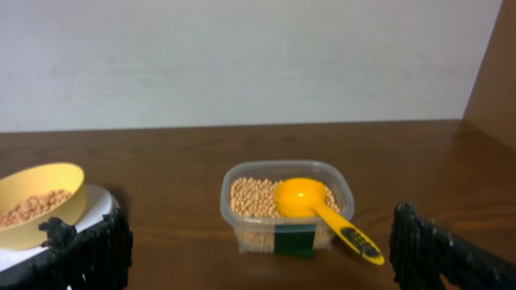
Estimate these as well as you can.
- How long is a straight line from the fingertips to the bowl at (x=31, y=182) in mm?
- 395 millimeters
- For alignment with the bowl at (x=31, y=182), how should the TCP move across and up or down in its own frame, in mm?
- Left 304 millimeters, down 122 millimeters
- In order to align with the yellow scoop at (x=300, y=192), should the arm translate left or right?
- Right
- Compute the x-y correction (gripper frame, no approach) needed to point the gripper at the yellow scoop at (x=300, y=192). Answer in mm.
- Right 56 millimeters, down 123 millimeters
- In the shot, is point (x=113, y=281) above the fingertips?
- No
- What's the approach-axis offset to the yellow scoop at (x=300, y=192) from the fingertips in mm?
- 205 millimeters
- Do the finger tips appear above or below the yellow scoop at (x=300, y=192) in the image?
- Below
